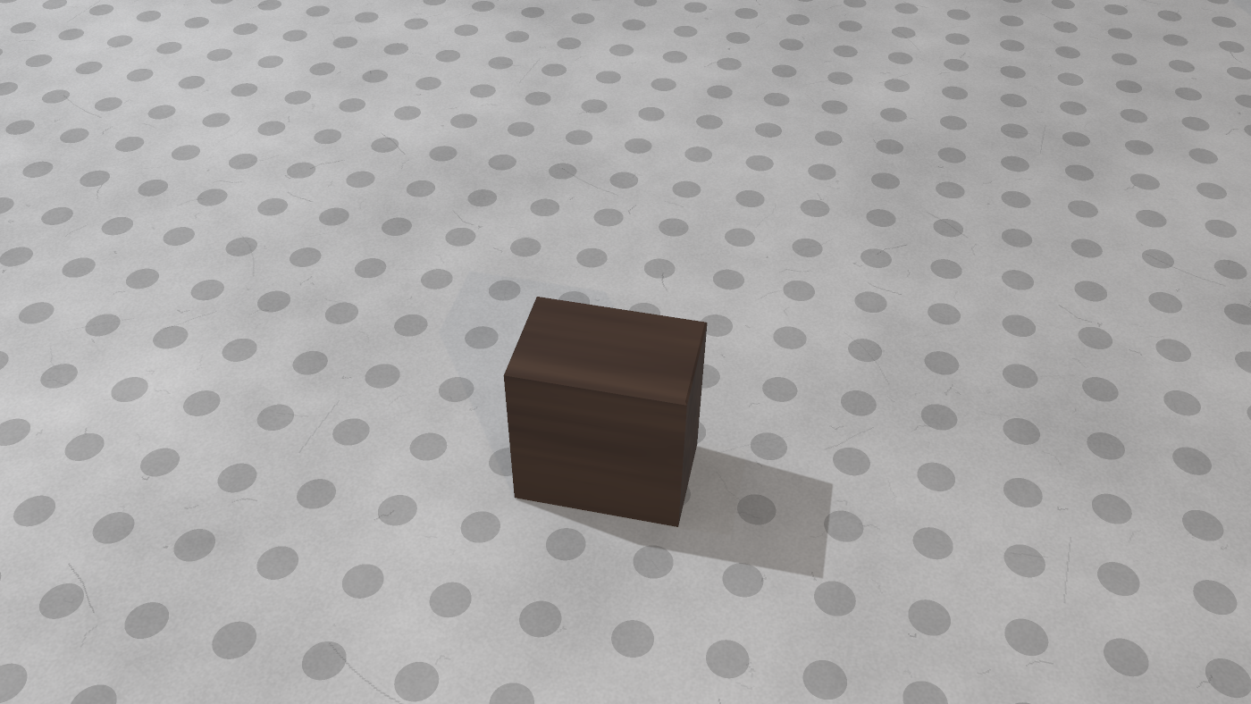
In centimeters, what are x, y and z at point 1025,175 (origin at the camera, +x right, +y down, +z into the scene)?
(13.8, -6.1, 39.0)

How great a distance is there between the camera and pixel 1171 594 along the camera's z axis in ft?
0.872

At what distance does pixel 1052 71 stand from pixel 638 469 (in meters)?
0.277

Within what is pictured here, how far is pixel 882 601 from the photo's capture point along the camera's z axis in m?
0.263

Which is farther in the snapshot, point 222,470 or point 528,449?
point 222,470

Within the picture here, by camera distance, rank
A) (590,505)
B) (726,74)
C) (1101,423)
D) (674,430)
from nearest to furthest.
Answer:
1. (674,430)
2. (590,505)
3. (1101,423)
4. (726,74)

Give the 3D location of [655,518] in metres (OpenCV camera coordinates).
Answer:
(0.007, 0.041, 0.277)

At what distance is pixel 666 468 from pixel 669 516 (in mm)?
18

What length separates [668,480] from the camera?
0.266m

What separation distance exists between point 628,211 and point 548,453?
0.127 meters

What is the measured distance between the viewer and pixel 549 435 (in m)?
0.265

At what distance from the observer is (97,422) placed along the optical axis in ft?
0.989

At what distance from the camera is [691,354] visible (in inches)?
10.19

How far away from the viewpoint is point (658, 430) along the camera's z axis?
255 mm

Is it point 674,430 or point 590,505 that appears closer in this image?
point 674,430

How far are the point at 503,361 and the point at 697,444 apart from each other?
62mm

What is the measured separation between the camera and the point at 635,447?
26.1cm

